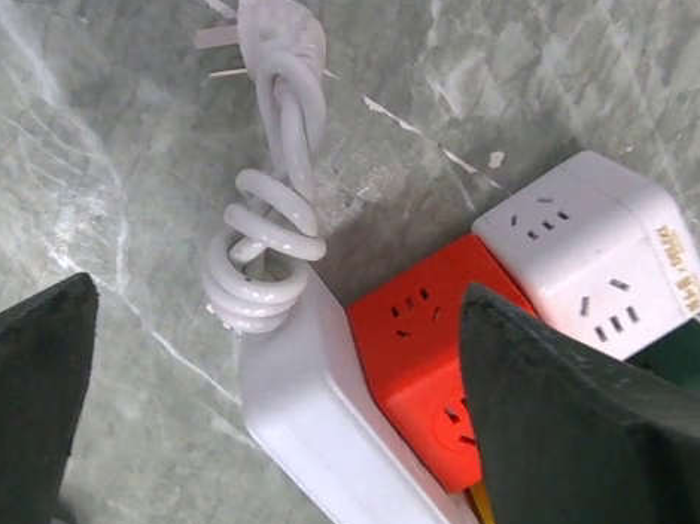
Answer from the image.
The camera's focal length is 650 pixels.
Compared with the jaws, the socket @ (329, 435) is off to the right.
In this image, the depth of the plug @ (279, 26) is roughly 19.3 cm.
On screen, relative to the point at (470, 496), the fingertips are higher.
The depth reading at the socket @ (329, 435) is 18.7 cm.
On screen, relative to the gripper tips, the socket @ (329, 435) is lower.
